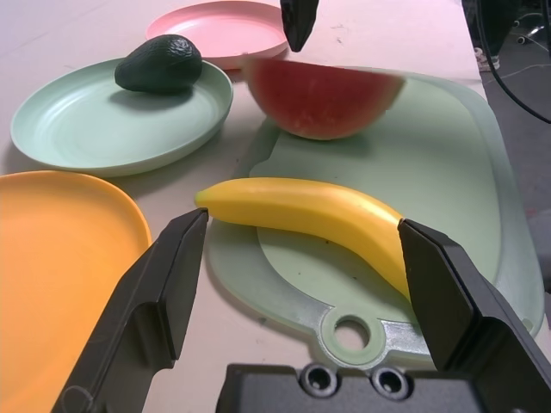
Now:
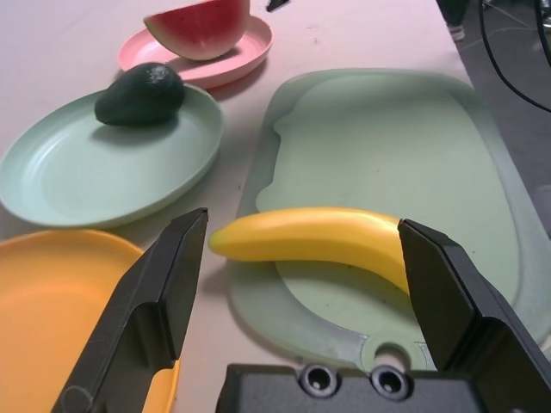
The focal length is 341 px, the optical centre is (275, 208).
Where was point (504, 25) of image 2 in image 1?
[543, 61]
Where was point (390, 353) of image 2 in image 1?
[351, 325]
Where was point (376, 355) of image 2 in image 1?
[337, 326]
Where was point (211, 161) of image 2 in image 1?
[214, 130]
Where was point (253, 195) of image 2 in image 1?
[248, 166]
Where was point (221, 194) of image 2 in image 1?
[219, 163]
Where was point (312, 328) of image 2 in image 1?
[279, 292]
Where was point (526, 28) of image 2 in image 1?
out of view
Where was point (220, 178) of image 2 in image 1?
[221, 149]
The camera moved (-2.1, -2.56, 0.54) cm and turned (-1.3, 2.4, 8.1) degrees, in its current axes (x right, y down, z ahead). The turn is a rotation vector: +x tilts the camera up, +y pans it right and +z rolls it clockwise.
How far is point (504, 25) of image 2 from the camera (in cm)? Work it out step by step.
Match in image 1: (543, 61)
Lens distortion: small
Without the rotation = (543, 61) rotated by (1.3, -2.4, -8.1) degrees = (500, 22)
Parallax in x = 500 - 504 = -4 px, too small to triangulate
Depth by eye: about 231.8 cm
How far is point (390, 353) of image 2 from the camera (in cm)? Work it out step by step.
Match in image 1: (351, 325)
Lens distortion: small
Without the rotation = (351, 325) rotated by (1.3, -2.4, -8.1) degrees = (351, 305)
Parallax in y = 305 - 353 = -48 px
Pixels from centre = 305 - 208 = 97 px
Depth = (focal length * move down - pixels from centre * move ahead) / parallax = (341 * (-2.56) - 97 * 0.54) / (-48) = (-872.96 - 52.38) / (-48) = -925.34 / (-48) = 19.3 cm
